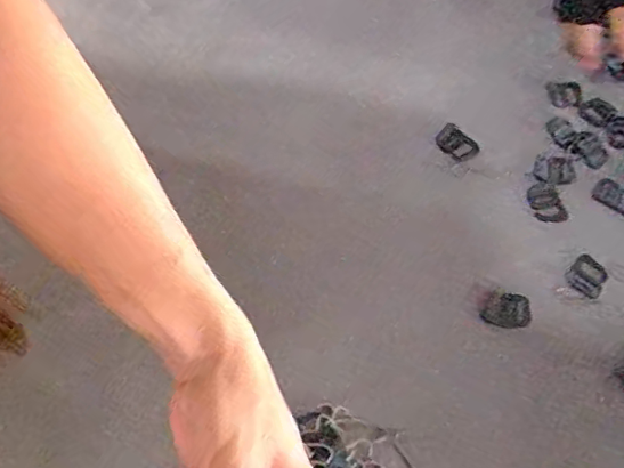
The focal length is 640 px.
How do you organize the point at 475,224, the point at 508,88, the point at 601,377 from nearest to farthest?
1. the point at 601,377
2. the point at 475,224
3. the point at 508,88

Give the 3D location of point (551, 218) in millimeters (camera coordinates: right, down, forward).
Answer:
(185, -12, 498)

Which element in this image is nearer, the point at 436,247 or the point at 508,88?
the point at 436,247

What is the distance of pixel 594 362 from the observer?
1.437 ft

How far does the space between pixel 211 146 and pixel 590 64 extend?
0.34 metres

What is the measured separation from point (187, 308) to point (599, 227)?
1.118 ft

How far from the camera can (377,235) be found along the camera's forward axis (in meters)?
0.48

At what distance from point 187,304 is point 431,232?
0.768 ft

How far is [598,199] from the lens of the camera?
1.655ft

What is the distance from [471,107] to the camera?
54.0cm

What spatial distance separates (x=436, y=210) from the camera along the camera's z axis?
0.49m

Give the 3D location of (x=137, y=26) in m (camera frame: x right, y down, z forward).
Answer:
(-0.154, -0.182, 0.563)

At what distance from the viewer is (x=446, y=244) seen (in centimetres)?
47.5

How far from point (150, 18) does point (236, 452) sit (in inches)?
16.33

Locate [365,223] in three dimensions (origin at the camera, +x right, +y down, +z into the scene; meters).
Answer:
(0.041, -0.008, 0.493)

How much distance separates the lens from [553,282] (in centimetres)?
46.6

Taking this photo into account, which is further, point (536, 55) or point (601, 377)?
point (536, 55)

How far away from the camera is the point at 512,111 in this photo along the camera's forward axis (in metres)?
0.54

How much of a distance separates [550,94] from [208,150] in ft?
0.97

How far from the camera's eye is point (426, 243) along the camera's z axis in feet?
1.56

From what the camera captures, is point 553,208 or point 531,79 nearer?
point 553,208

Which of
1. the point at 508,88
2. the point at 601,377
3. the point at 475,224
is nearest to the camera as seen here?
the point at 601,377

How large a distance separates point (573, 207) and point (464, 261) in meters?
0.11
